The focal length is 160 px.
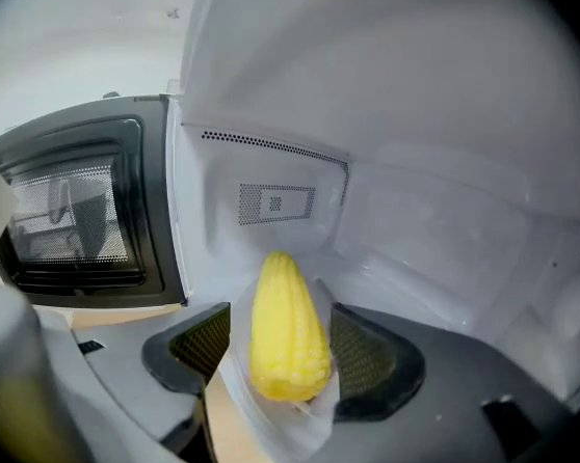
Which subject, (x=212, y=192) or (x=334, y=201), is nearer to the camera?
(x=212, y=192)

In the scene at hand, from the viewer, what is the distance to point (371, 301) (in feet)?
0.616

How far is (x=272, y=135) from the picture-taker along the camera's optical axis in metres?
0.146

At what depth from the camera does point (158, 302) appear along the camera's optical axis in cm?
15.2

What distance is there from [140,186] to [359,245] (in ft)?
1.052

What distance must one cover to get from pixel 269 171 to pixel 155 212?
0.446ft

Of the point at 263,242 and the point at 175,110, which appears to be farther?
the point at 263,242

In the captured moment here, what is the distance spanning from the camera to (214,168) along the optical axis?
0.131 metres

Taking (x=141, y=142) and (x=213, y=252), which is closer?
(x=141, y=142)

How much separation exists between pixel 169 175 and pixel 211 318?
0.404 ft

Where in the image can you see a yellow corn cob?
(285,324)

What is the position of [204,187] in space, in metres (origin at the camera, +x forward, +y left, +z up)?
(0.131, 0.080, 0.041)

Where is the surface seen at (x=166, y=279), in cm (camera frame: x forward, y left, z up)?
(14.8, 14.3, -5.8)

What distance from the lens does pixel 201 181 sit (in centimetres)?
12.5

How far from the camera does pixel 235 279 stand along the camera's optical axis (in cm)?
18.7

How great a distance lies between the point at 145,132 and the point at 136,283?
167 millimetres

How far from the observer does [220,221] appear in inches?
6.54

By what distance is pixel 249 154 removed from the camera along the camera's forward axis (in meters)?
0.148
